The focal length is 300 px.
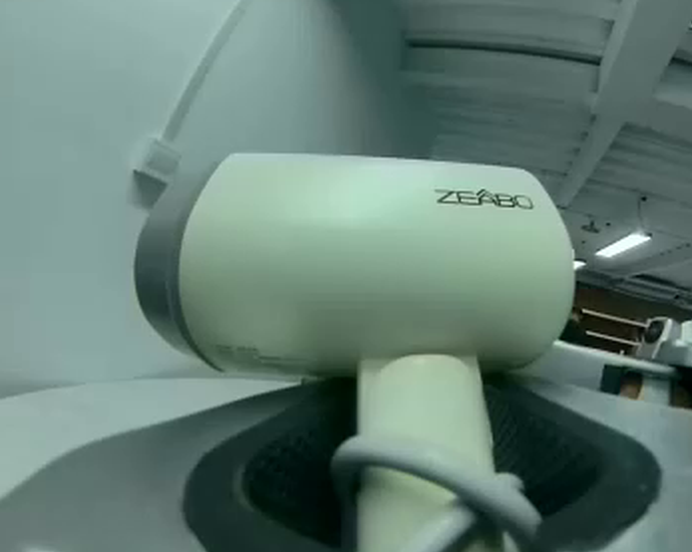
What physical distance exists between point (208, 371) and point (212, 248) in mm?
1062

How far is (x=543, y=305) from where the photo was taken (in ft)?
0.270

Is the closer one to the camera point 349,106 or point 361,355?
point 361,355

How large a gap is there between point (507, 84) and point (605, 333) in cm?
419.0

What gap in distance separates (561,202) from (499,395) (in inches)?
119.05

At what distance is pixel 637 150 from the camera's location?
131.7cm

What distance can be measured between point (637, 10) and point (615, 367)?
126.6 cm

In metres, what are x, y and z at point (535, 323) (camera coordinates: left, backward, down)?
(-0.059, -0.084, 0.017)

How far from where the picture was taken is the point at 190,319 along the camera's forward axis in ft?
0.324

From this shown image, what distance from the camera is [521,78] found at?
1.146 m

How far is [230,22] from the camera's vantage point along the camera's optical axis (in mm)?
649

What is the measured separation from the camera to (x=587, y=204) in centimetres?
214.7

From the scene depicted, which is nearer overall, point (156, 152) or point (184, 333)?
point (184, 333)

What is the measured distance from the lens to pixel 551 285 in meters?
0.081

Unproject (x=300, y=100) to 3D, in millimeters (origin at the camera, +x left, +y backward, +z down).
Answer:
(184, -969, -610)

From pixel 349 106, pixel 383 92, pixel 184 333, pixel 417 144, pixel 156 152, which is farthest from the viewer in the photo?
pixel 417 144

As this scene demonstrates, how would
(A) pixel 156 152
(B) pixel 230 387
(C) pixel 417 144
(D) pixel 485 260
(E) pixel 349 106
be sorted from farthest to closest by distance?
(C) pixel 417 144 → (E) pixel 349 106 → (B) pixel 230 387 → (A) pixel 156 152 → (D) pixel 485 260

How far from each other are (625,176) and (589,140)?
0.673 m

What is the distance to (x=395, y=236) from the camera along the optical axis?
0.277 feet

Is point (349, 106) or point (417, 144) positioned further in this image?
point (417, 144)

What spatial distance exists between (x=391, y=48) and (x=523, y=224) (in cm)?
169.2

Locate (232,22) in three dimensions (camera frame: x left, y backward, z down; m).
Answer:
(0.348, -0.652, -0.663)

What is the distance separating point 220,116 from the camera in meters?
0.760
